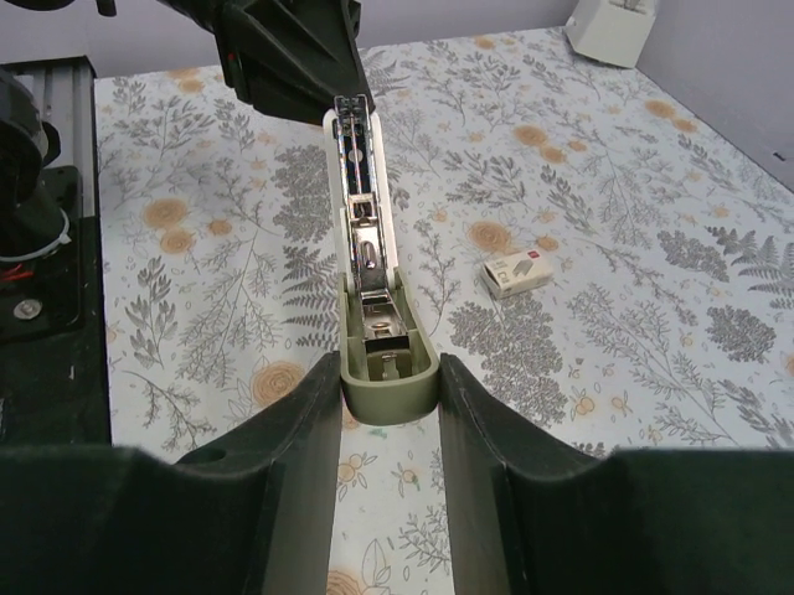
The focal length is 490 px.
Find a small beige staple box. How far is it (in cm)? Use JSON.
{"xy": [509, 275], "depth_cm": 40.8}
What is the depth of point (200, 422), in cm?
33.3
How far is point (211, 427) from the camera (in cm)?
33.2
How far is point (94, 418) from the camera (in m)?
0.330
